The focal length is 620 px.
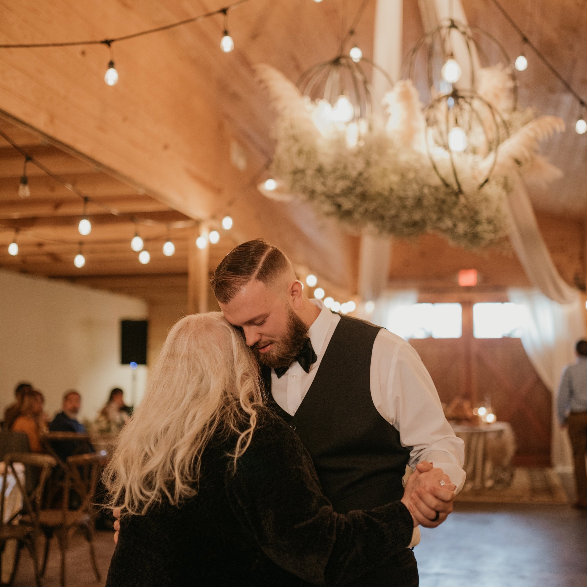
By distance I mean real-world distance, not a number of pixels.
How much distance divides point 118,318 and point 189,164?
6748mm

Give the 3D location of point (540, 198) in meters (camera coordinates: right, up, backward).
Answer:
(4.21, 1.62, -10.57)

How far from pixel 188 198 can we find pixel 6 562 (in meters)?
3.20

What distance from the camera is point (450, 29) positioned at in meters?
3.73

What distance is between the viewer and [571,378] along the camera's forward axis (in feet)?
23.0

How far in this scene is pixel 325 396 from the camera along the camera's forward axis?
5.53 ft

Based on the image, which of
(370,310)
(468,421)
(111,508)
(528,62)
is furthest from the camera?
(370,310)

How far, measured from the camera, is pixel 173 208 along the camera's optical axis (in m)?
5.37

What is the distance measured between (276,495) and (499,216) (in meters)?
3.81

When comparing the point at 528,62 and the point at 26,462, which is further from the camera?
the point at 528,62

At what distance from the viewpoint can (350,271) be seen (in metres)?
13.6

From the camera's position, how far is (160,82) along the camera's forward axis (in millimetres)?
5109

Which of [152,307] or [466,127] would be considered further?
[152,307]

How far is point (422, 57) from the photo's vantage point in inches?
274

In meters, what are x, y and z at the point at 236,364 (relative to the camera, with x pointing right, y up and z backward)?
(-0.14, -0.18, -1.56)

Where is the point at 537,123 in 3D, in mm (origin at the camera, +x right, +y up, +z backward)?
(1589, 1104, -4039)

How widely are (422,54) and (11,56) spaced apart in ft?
15.8

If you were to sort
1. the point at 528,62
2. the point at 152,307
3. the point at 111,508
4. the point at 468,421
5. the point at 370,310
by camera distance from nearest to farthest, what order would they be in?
the point at 111,508 → the point at 528,62 → the point at 468,421 → the point at 370,310 → the point at 152,307

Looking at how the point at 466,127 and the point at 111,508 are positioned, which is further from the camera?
the point at 466,127

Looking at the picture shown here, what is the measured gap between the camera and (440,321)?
1194cm

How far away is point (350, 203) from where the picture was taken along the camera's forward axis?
4672 mm

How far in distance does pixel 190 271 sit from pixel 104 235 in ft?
3.97

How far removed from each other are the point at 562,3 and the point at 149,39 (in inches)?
130
